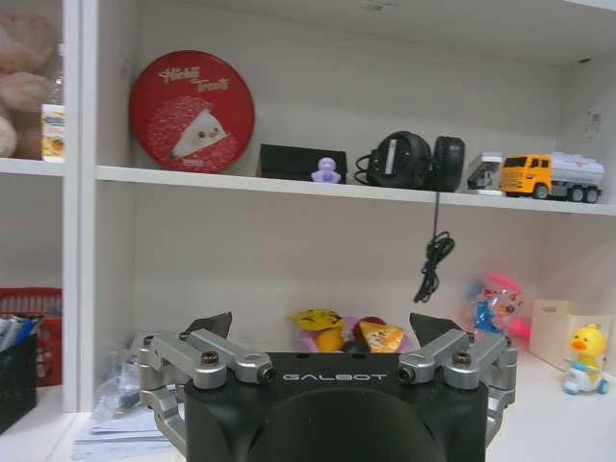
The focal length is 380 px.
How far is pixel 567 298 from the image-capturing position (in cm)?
86.7

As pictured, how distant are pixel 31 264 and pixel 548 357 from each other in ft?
3.485

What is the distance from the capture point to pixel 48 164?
478 mm

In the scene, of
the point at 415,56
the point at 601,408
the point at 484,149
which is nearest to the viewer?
the point at 601,408

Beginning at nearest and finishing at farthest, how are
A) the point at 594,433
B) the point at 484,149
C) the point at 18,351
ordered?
the point at 18,351
the point at 594,433
the point at 484,149

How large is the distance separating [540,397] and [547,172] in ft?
1.350

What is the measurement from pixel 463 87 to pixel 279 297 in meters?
0.623

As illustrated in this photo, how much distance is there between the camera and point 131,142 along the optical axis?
67.0cm

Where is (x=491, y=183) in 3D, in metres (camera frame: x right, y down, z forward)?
(0.353, -0.095, 0.705)

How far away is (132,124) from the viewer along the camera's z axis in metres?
0.643

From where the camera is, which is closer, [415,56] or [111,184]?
[111,184]

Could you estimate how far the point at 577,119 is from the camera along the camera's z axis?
0.856m

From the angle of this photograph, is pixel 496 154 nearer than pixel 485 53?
Yes

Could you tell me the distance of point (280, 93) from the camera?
2.489 feet

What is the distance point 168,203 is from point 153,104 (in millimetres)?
190

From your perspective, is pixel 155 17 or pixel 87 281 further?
pixel 155 17

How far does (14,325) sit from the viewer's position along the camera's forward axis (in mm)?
502

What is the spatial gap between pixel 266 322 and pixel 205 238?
22.3 cm

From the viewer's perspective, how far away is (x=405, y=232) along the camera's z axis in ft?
2.798

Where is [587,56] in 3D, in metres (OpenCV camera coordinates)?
(0.618, -0.387, 0.812)

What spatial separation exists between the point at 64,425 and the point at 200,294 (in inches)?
12.98

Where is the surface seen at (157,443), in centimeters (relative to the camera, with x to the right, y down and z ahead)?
(-18.2, 26.1, 46.6)

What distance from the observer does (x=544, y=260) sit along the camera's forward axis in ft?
3.053
